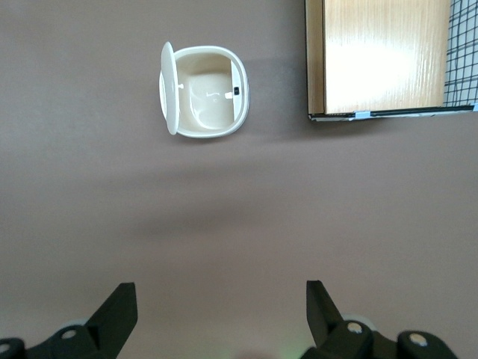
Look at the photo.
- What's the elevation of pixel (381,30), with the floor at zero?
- 6.4 in
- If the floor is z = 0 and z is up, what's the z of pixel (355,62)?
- 6.4 in
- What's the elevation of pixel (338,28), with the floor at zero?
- 6.4 in
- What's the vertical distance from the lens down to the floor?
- 22.5 in
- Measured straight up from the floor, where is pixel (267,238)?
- 0.0 in
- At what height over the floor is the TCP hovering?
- 17.0 in
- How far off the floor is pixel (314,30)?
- 0.8 in
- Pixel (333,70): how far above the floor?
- 6.4 in
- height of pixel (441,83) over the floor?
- 6.4 in
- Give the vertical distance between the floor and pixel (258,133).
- 0.0 in
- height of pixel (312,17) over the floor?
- 0.8 in
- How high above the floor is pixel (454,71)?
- 6.9 in
